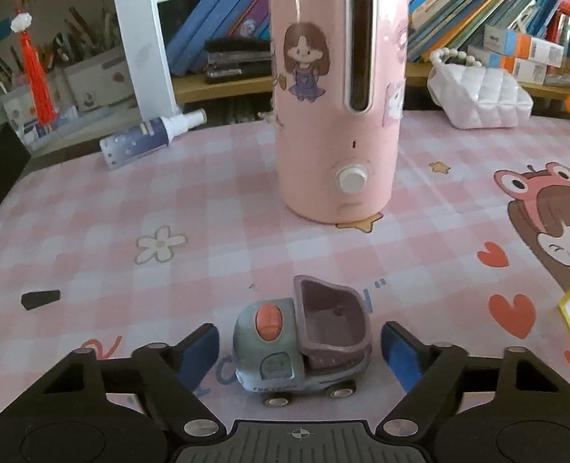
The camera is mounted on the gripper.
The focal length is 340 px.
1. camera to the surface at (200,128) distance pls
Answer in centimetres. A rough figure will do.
It's about 36 centimetres away.
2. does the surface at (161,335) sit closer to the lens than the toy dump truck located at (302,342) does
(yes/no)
no
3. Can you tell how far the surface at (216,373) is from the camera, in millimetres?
Roughly 157 millimetres from the viewpoint.
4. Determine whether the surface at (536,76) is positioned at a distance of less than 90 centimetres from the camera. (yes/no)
yes
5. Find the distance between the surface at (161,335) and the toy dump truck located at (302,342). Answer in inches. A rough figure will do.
Estimated: 4 inches.
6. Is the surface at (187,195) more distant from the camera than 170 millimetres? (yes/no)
yes
